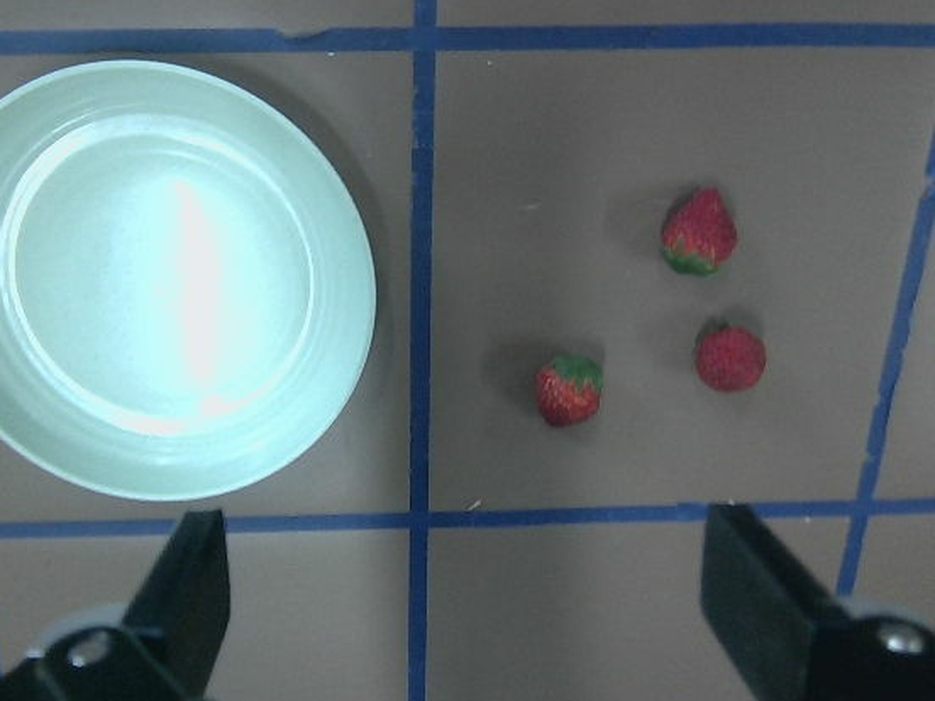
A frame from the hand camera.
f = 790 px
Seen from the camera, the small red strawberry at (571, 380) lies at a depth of 37 centimetres.
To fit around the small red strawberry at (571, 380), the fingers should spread 3 centimetres.
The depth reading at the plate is 36 centimetres.
